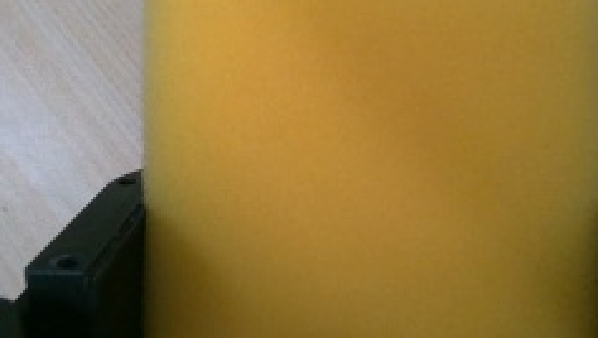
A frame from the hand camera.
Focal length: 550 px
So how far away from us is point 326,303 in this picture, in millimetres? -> 76 millimetres
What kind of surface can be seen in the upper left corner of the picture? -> Pale, wood-grained surface
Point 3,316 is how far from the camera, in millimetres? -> 64 millimetres
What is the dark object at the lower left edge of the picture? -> It seems to be part of the robot's black gripper.
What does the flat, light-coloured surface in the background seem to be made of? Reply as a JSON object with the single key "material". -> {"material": "wood or wood-effect laminate"}
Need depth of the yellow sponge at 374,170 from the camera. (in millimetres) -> 74 millimetres
